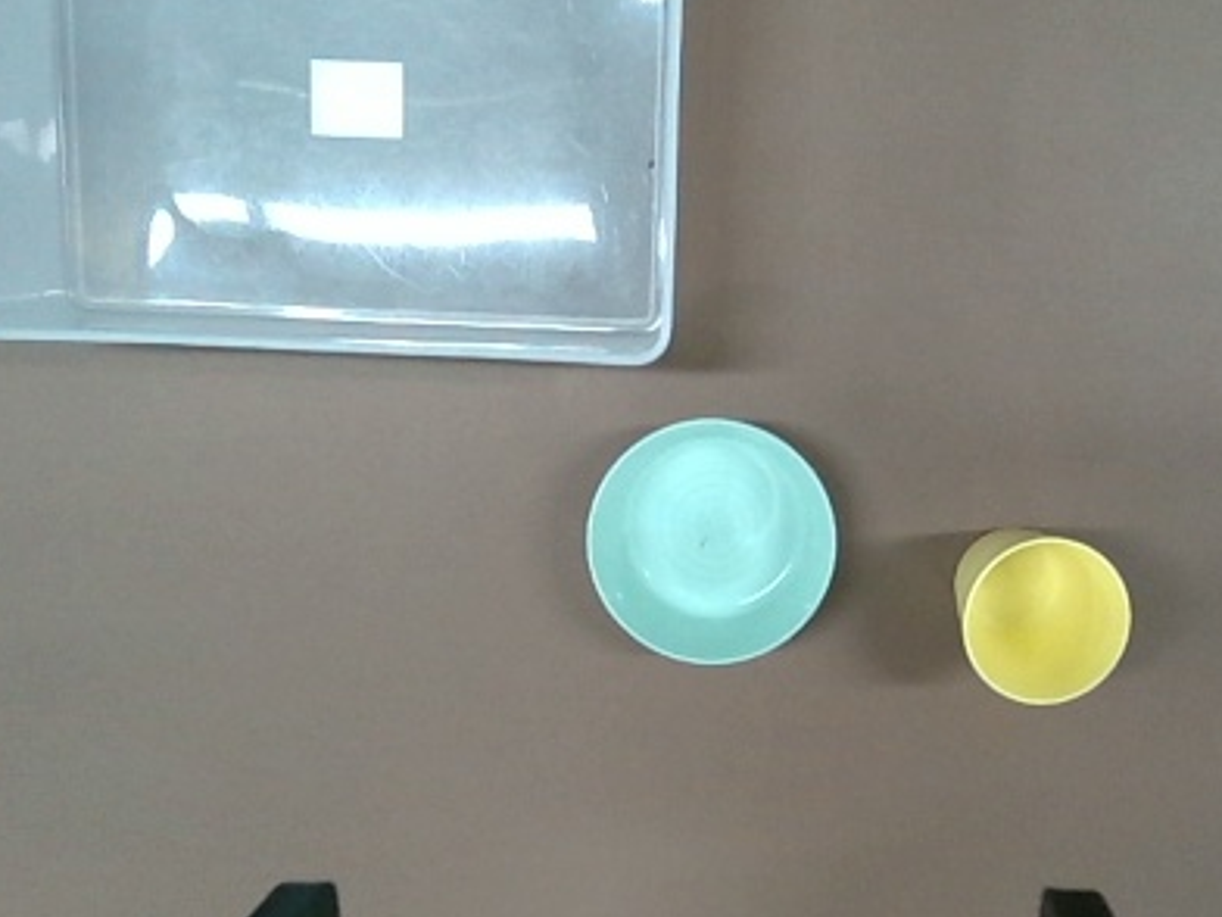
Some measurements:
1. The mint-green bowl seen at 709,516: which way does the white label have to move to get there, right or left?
right
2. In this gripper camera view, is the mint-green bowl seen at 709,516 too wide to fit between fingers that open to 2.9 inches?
Yep
